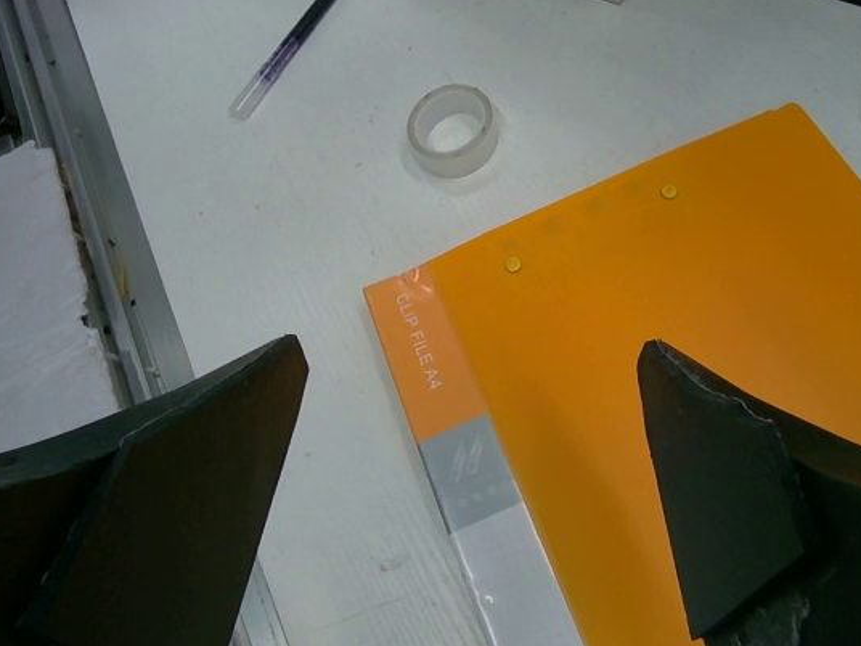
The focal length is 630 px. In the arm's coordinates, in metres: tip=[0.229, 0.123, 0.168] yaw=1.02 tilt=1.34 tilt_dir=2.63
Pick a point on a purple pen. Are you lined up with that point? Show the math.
Purple pen: at (265, 76)
Spot straight below the gripper: (534, 460)
Gap right in the image ≈ -0.172 m
Gap up in the image ≈ 0.251 m
Image right, in the arm's axes = (cos(yaw), sin(yaw)) = (cos(1.02), sin(1.02)) = (0.523, 0.852)
Image up, in the arm's axes = (-sin(yaw), cos(yaw)) = (-0.852, 0.523)
Move = gap right × image right + gap up × image up = -0.172 × (0.523, 0.852) + 0.251 × (-0.852, 0.523) = (-0.304, -0.015) m
Goal = tip + move = (0.229, 0.123) + (-0.304, -0.015) = (-0.075, 0.108) m
Distance to move = √((-0.304)² + (-0.015)²) = 0.304 m
Lined up (within 0.02 m)? 0.304 ≥ 0.02, so no
